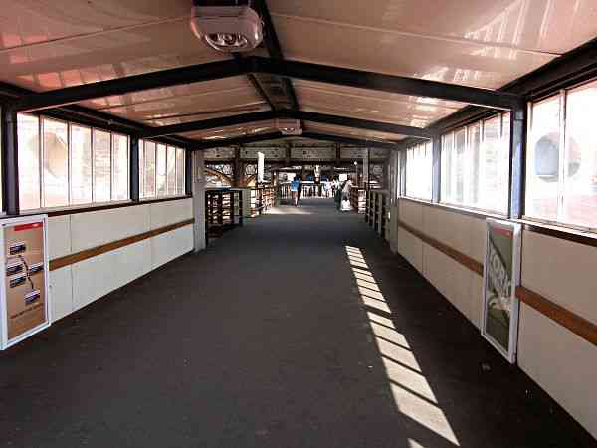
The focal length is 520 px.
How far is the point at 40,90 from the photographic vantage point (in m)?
5.60

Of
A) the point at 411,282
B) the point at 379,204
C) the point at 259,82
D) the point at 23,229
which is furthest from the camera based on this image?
the point at 379,204

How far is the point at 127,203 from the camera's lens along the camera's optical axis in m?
8.06

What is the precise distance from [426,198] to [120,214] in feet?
18.3

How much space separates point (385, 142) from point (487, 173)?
6.66 meters

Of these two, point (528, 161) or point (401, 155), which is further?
point (401, 155)

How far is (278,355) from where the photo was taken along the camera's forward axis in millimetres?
4707

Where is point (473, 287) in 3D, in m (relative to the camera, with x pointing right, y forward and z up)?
(1.94, 5.77, -0.70)

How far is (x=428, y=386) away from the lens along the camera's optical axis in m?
4.02

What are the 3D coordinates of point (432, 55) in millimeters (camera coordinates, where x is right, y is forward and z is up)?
(1147, 4453, 1446)

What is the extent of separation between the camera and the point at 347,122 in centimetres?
898

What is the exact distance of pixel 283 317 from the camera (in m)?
6.09

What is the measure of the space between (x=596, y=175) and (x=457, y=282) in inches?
118

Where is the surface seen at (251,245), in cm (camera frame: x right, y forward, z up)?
(-117, 1290, -53)

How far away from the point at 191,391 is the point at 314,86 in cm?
439

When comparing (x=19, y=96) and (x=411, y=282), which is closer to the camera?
(x=19, y=96)

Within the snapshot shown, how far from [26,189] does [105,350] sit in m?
2.12

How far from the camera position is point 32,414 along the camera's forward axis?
11.5 ft

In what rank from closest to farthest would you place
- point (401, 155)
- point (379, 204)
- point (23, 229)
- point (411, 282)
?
point (23, 229) → point (411, 282) → point (401, 155) → point (379, 204)

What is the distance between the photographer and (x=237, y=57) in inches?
208

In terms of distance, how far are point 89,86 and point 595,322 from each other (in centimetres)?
502

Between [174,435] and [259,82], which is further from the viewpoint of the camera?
[259,82]

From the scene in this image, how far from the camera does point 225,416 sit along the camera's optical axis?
3.46m
